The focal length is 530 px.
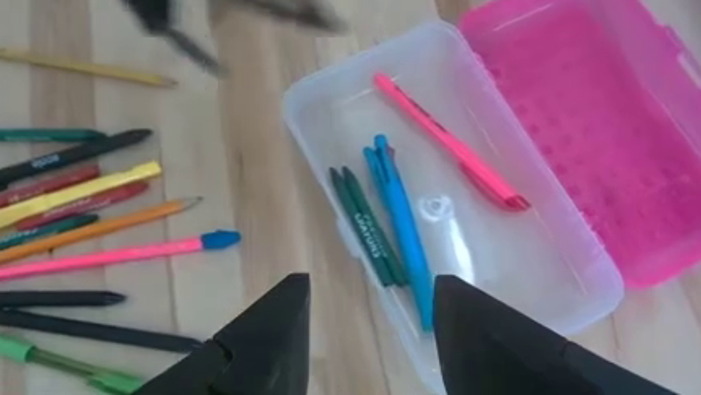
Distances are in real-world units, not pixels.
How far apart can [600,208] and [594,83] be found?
97 millimetres

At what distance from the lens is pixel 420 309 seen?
0.331 metres

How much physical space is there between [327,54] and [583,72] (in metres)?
0.190

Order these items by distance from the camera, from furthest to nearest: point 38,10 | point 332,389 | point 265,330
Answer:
1. point 38,10
2. point 332,389
3. point 265,330

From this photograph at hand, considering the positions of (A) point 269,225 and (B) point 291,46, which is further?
(B) point 291,46

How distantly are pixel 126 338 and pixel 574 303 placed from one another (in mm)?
281

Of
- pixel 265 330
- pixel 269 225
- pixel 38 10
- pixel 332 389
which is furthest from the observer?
pixel 38 10

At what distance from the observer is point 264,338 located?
0.074 meters

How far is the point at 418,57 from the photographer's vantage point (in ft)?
1.243

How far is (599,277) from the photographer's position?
32.6cm

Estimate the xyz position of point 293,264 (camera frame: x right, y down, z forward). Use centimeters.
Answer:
(-3.8, 4.4, 34.3)

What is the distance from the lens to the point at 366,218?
13.71 inches

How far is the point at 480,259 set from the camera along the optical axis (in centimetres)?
35.1

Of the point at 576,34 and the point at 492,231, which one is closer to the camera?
the point at 492,231

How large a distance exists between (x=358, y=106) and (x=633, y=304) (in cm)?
22.6

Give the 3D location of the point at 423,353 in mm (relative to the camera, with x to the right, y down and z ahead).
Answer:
(45, 96, 327)

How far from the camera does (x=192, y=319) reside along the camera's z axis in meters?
0.327

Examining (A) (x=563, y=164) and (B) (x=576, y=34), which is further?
(B) (x=576, y=34)

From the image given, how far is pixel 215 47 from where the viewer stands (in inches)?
15.35

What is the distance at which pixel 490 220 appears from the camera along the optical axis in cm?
35.9

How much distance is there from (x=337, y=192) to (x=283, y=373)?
28.5 centimetres

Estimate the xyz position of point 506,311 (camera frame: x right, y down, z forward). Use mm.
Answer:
(25, 19, 88)

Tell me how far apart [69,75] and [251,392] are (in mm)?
385
